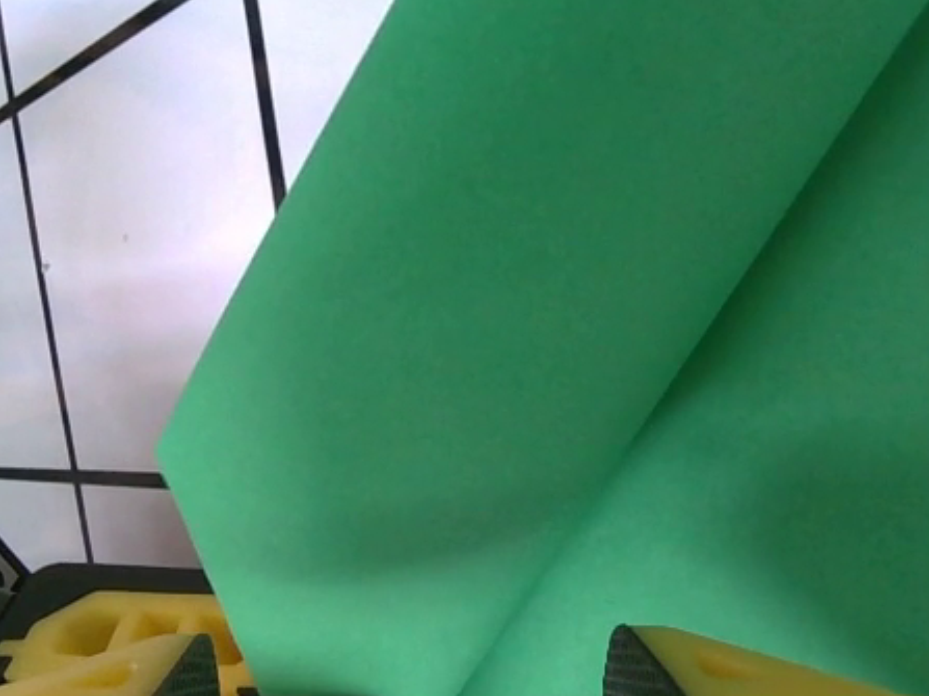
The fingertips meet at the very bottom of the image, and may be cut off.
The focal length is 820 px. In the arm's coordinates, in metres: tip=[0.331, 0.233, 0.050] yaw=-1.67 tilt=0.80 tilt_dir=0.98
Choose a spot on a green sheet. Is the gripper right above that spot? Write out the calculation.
Green sheet: pixel (614, 69)
Where the gripper would land: (576, 582)
Gap right in the image ≈ 0.020 m
Gap up in the image ≈ 0.063 m
Image right, in the arm's axes = (cos(yaw), sin(yaw)) = (cos(-1.67), sin(-1.67)) = (-0.099, -0.995)
Image up, in the arm's axes = (-sin(yaw), cos(yaw)) = (0.995, -0.099)
Move = gap right * image right + gap up * image up = 0.020 * (-0.099, -0.995) + 0.063 * (0.995, -0.099) = (0.061, -0.026) m
Target = tip + move = (0.331, 0.233) + (0.061, -0.026) = (0.392, 0.207) m
Distance to move = sqrt(0.061^2 + (-0.026)^2) = 0.066 m
Lined up (within 0.02 m)? 0.066 >= 0.02, so no
